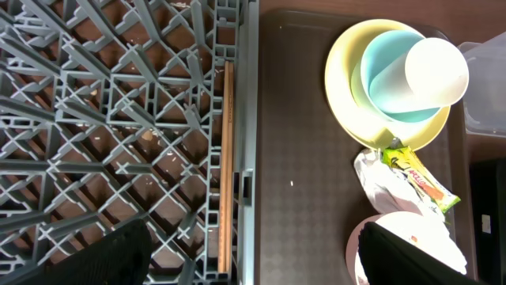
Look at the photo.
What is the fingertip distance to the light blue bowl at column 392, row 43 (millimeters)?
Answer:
The distance separating the light blue bowl at column 392, row 43 from the fingertips is 323 millimeters.
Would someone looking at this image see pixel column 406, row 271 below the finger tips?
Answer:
Yes.
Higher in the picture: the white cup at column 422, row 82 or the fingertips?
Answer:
In the picture, the white cup at column 422, row 82 appears higher than the fingertips.
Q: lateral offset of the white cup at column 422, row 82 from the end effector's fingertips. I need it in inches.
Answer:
The left/right gap between the gripper fingers and the white cup at column 422, row 82 measures 6.9 inches to the right.
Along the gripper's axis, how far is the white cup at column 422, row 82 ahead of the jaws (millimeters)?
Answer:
The white cup at column 422, row 82 lies ahead of the gripper tips, along the gripper axis, by 196 millimeters.
